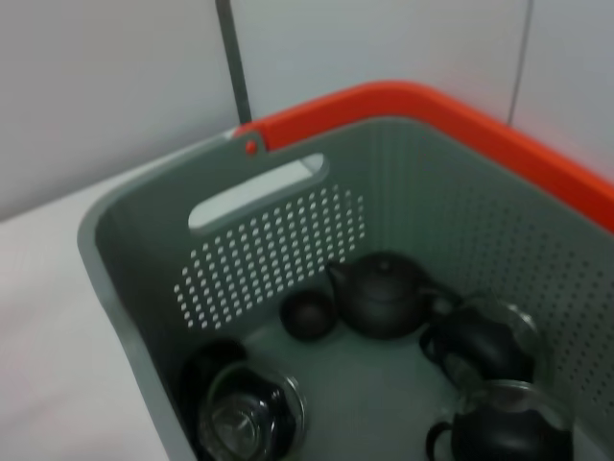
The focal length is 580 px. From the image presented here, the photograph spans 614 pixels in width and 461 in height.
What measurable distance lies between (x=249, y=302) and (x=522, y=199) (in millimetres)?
226

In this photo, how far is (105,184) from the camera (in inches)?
26.17

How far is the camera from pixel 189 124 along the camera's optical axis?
27.68 inches

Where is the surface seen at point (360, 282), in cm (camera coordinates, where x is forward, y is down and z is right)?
(46.3, 4.0, 3.8)

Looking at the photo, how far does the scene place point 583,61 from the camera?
0.310 metres

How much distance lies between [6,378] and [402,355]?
12.99 inches

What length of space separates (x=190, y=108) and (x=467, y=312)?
0.425 meters

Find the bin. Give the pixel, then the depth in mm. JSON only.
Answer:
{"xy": [145, 250], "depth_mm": 382}

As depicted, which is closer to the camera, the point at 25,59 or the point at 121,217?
the point at 121,217

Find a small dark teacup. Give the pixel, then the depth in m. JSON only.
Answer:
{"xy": [307, 313], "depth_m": 0.481}

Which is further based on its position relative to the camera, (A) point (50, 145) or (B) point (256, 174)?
(A) point (50, 145)

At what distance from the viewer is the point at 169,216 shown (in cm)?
38.3

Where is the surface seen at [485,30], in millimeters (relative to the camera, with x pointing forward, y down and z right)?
(354, -123, 105)

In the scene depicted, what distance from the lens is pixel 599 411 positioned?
0.399m

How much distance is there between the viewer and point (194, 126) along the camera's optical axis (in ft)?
2.327

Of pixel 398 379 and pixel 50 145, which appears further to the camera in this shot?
pixel 50 145

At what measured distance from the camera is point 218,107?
0.710m

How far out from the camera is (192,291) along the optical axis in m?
0.431

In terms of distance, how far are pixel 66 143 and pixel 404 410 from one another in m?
0.452
